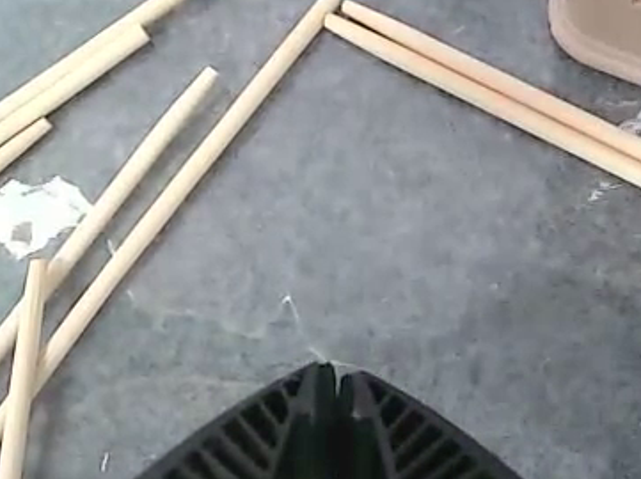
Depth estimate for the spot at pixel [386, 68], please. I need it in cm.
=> 22.4 cm.
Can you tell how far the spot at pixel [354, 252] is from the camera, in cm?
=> 21.0 cm.
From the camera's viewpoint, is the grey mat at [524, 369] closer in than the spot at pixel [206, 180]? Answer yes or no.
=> Yes.
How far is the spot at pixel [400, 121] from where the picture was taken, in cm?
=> 21.8 cm.
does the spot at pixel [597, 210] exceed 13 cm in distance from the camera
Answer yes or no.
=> Yes.
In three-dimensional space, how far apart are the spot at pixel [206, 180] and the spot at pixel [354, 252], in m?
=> 0.049 m.
